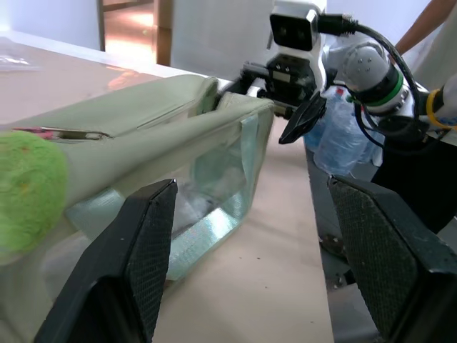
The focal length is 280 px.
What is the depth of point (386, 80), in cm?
33.0
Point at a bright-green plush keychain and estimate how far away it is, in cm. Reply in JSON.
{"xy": [28, 189], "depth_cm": 10.2}
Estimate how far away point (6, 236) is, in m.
0.097
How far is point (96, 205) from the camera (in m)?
0.129
